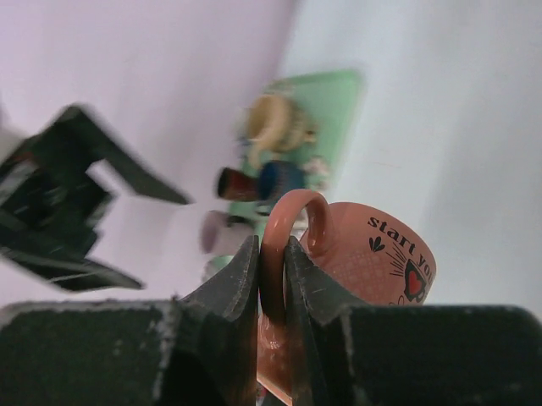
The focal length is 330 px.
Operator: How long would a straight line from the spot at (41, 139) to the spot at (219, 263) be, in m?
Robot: Around 0.570 metres.
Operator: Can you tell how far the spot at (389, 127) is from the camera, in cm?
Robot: Around 45.9 centimetres.
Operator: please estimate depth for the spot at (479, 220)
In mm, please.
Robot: Around 341 millimetres.
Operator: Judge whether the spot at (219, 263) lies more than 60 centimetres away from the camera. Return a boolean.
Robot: True
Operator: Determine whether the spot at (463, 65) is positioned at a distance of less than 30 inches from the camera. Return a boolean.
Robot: True
